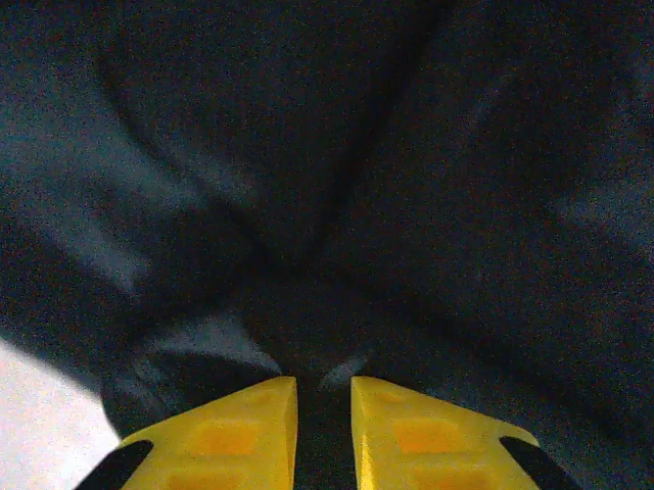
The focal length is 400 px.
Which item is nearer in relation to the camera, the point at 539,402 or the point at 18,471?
the point at 539,402

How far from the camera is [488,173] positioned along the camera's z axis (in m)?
0.089

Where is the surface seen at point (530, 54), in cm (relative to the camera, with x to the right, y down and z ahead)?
(4.1, -3.8, 7.8)

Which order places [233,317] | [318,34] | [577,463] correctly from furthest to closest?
[577,463], [233,317], [318,34]

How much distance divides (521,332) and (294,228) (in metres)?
0.064

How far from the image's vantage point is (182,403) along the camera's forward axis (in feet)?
0.345

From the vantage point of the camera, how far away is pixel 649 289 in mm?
95

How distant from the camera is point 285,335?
0.098 metres

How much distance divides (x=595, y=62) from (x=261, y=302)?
0.283ft

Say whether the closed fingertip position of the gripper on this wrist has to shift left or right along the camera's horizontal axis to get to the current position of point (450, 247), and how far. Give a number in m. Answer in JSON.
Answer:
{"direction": "right", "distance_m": 0.030}

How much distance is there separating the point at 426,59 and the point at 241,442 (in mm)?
81

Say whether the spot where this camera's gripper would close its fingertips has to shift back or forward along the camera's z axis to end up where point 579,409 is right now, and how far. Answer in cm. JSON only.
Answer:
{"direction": "forward", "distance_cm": 2.0}

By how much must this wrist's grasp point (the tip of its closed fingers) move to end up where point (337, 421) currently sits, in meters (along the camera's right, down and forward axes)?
(0.004, 0.011, 0.013)

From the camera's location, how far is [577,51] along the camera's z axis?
0.250 ft

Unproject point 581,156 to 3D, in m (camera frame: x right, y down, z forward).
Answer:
(0.056, -0.019, 0.085)

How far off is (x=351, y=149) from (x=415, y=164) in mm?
15

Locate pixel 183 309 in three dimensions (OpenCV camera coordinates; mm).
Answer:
(-34, 16, 100)

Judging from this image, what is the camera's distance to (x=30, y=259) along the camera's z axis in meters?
0.097

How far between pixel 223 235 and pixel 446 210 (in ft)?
0.170

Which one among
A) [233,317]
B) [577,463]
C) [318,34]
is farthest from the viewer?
[577,463]

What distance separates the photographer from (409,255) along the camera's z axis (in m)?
0.095

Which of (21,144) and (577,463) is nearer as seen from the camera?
(21,144)

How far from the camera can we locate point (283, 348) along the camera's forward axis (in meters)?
0.099

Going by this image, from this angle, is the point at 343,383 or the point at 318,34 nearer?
the point at 318,34

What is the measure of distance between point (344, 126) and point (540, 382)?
86mm

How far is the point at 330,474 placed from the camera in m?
0.113

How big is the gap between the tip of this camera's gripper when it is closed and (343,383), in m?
0.011
